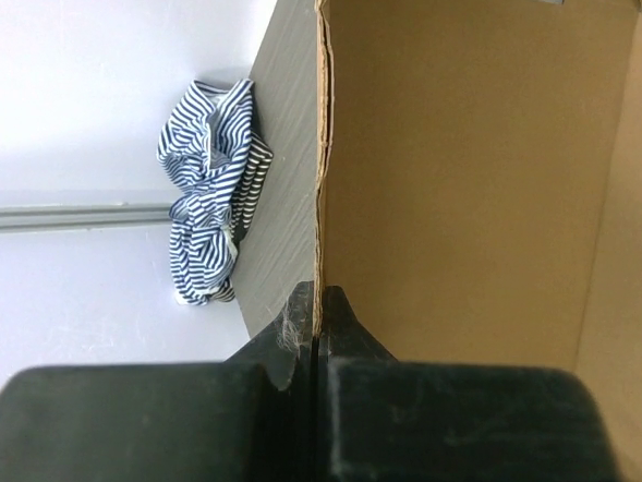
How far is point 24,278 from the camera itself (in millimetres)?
648

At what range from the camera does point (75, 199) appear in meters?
0.714

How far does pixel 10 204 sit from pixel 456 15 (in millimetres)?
745

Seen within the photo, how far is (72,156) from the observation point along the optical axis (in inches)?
25.35

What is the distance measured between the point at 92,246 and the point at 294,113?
0.446 meters

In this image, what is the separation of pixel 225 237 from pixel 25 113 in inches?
12.26

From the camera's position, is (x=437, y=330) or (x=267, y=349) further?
(x=437, y=330)

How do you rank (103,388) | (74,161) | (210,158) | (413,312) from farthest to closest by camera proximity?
(74,161) → (210,158) → (413,312) → (103,388)

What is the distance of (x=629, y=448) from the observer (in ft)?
0.726

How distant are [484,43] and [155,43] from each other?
0.510 m

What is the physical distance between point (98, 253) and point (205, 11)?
0.432m

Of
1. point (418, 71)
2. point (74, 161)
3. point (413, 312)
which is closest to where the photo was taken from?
point (418, 71)

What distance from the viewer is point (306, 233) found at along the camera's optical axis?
0.523m

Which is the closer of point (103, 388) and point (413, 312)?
point (103, 388)

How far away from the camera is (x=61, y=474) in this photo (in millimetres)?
30

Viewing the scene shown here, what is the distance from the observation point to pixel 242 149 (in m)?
0.568

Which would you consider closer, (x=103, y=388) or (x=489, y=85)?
(x=103, y=388)

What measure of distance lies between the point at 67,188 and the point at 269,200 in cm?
35.9

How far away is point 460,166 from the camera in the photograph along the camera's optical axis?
0.173m

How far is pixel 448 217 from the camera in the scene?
176 millimetres

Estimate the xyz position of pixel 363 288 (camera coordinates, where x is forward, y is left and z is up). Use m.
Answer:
(0.164, -0.016, -0.018)

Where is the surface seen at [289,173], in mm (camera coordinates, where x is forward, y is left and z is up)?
(545, 40, 85)

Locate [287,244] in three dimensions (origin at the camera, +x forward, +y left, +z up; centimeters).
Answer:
(56.2, 4.4, -0.5)
